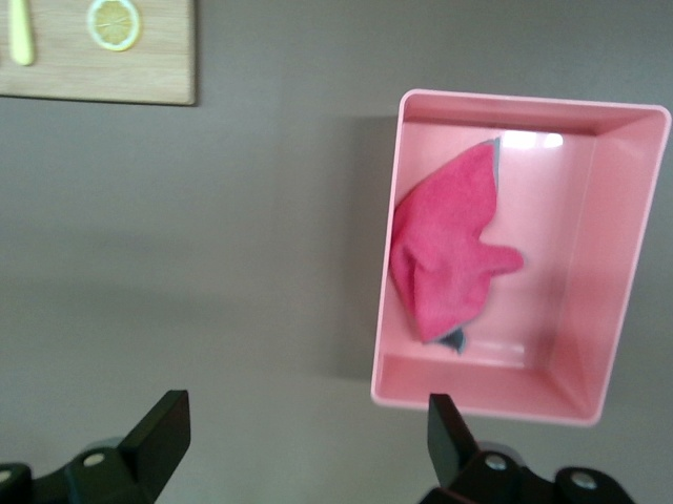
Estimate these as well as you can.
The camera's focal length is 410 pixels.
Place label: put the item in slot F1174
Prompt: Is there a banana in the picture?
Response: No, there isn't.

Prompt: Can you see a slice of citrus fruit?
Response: Yes, you can.

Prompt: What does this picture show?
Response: A robot gripper's black fingers are over a grey surface holding a pink container with a pink cloth in it, and part of a wooden board with a lemon slice is in the corner.

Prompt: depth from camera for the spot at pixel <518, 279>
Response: Close to 19.7 inches.

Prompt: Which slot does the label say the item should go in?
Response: The item should go in slot F1174.

